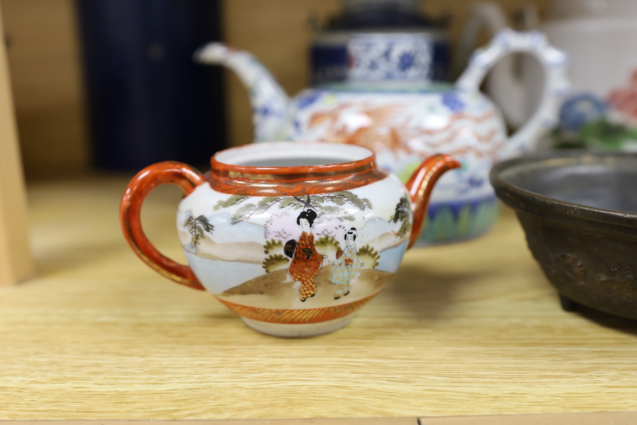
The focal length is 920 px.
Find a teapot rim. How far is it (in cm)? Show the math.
Pixel: (294, 174)
Edge pixels: (209, 176), (385, 171)
Size in the image = sqrt((385 - 209)^2 + (176 - 171)^2) = 176 px
True size ≈ 7.9 cm
Depth = focal length * true size / size in the image = 920 * 7.9 / 176 = 41.3 cm
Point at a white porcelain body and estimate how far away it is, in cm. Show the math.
Pixel: (268, 230)
Edge pixels: (184, 251), (408, 240)
Size in the image = sqrt((408 - 184)^2 + (251 - 240)^2) = 224 px
True size ≈ 10.0 cm
Depth = focal length * true size / size in the image = 920 * 10.0 / 224 = 41.1 cm
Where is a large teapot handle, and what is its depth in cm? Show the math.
Pixel: (550, 90)
Edge pixels: (505, 30), (541, 137)
Size in the image = sqrt((541 - 505)^2 + (137 - 30)^2) = 113 px
True size ≈ 7.1 cm
Depth = focal length * true size / size in the image = 920 * 7.1 / 113 = 57.8 cm
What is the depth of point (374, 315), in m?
0.46
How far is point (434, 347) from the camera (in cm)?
42.7
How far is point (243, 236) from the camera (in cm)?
40.0
